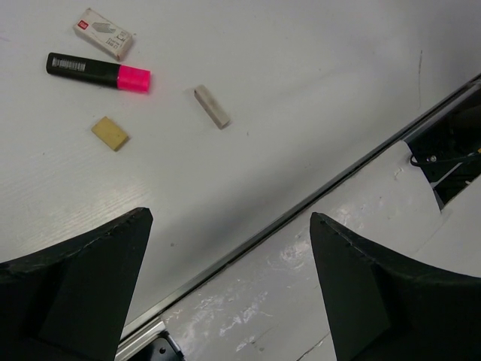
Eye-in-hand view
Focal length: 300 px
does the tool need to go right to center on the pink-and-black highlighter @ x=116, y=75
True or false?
False.
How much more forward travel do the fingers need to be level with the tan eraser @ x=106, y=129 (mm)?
About 163 mm.
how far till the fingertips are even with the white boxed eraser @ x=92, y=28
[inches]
The white boxed eraser @ x=92, y=28 is 9.9 in ahead.
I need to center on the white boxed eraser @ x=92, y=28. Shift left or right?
Left, that's it.
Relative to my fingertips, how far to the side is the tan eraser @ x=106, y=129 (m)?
0.140 m left or so.
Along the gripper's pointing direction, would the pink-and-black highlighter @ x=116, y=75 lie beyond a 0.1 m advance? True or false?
True.
